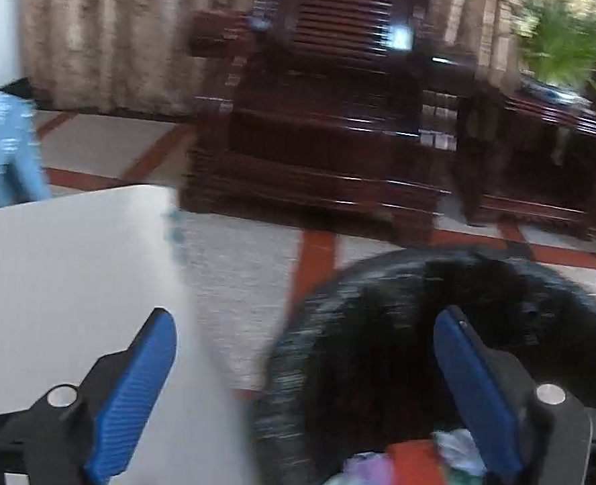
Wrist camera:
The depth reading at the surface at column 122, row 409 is 80 mm.
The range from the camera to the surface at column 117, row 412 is 77 mm.
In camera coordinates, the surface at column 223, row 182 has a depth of 1239 mm.
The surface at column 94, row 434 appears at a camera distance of 67 mm.
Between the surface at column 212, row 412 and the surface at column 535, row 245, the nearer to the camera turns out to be the surface at column 212, row 412.
